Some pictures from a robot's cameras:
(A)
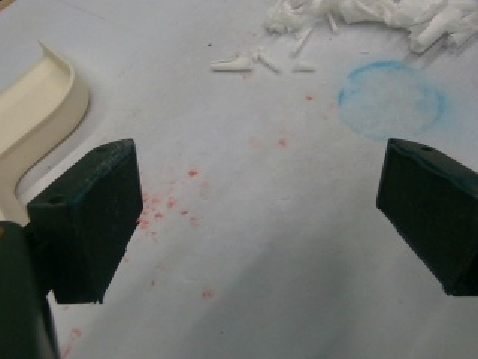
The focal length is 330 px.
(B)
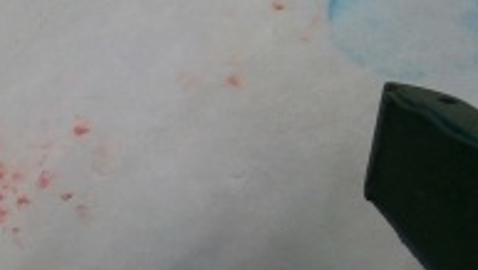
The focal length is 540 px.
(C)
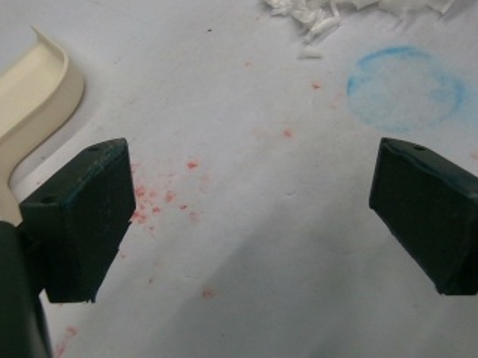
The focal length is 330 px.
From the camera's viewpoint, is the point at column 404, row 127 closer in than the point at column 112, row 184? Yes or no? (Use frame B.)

yes

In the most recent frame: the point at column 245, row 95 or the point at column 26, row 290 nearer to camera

the point at column 26, row 290

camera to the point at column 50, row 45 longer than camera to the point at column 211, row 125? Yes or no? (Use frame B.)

yes

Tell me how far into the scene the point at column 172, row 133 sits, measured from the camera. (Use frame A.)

17.7 centimetres

